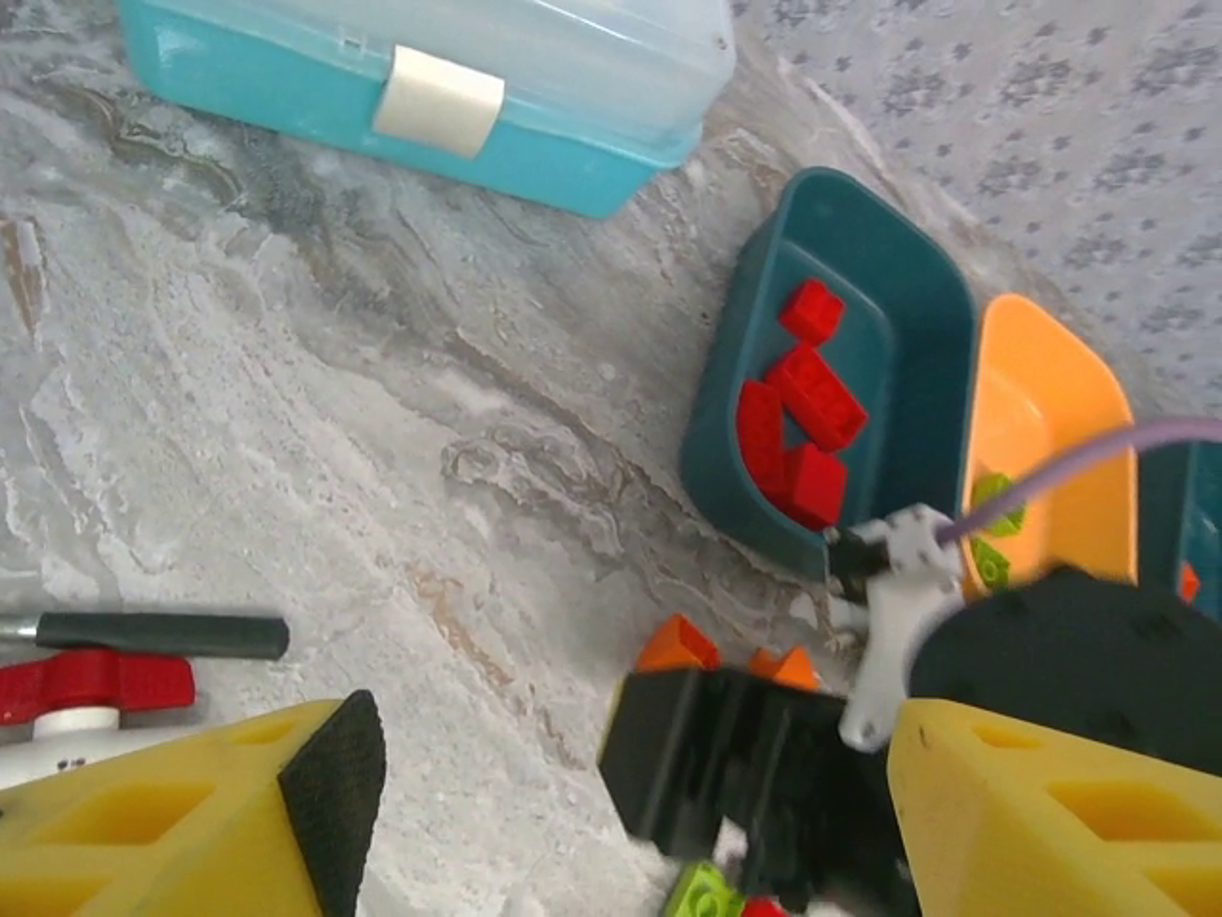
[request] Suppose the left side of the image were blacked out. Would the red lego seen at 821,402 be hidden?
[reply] No.
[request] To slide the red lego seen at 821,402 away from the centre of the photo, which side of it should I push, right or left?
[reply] Left.
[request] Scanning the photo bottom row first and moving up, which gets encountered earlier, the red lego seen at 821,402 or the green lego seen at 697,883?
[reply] The green lego.
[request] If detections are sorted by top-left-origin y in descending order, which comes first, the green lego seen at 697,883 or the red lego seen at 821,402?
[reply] The green lego.
